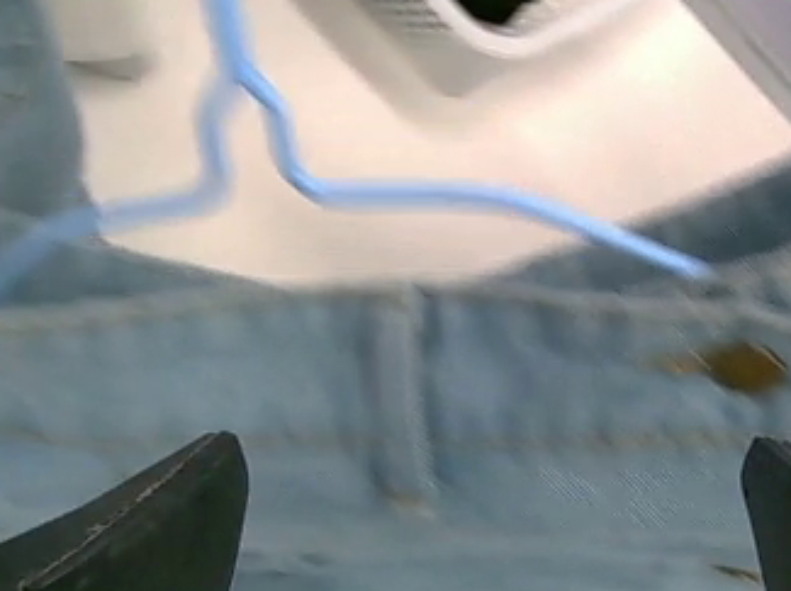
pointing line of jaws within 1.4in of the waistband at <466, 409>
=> Nope
